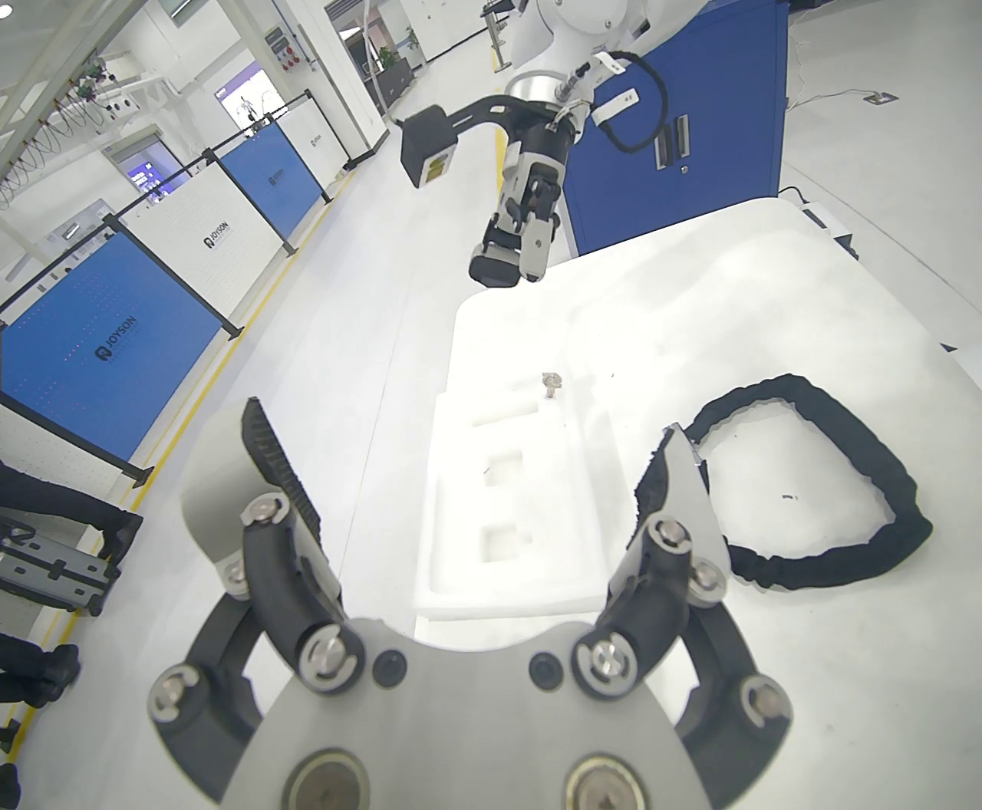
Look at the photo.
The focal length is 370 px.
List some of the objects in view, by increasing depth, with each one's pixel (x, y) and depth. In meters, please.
- small metal part: [707, 584], 0.076 m
- white foam tray: [511, 522], 0.399 m
- small metal part: [552, 381], 0.494 m
- blue metal cabinet: [724, 74], 0.861 m
- blue barrier panel: [102, 353], 2.239 m
- white barrier panel: [205, 230], 3.101 m
- blue barrier panel: [265, 165], 3.900 m
- white barrier panel: [310, 133], 4.752 m

